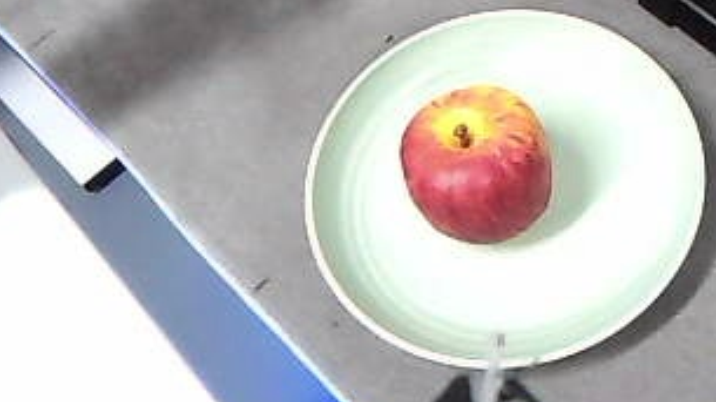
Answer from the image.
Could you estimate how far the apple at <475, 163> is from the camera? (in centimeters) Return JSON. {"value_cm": 47.7}
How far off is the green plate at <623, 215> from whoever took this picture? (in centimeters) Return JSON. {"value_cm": 52.7}
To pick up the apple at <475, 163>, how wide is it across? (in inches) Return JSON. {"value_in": 2.6}
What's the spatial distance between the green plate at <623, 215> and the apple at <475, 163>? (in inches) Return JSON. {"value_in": 3.6}
